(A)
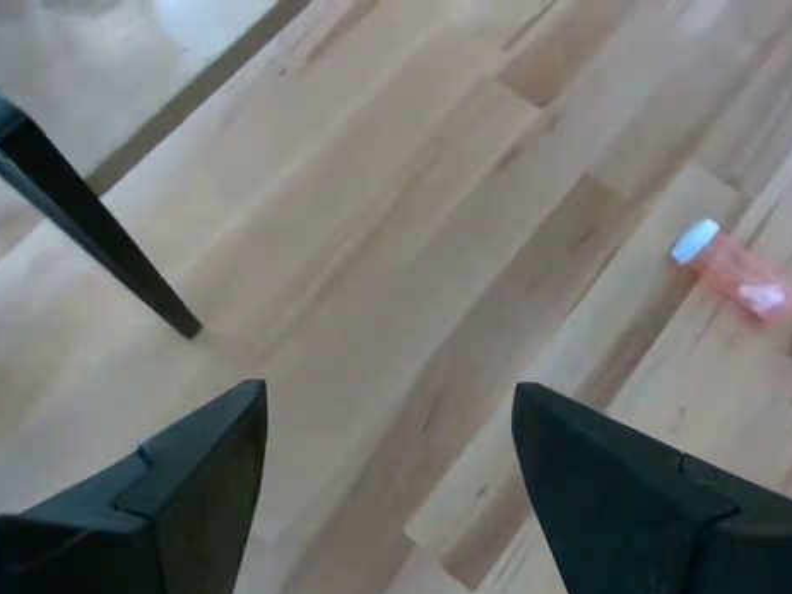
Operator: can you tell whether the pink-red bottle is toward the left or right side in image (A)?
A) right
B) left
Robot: A
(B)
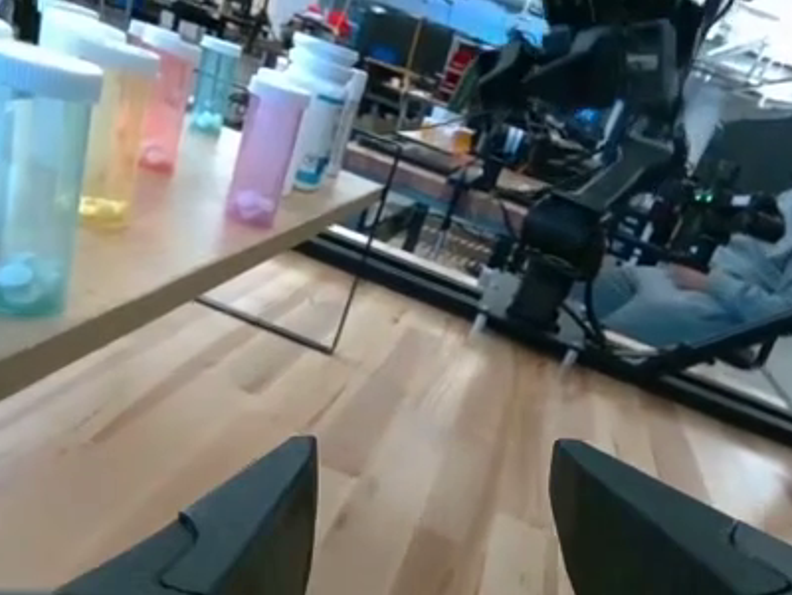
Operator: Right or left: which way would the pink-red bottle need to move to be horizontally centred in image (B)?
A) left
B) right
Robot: B
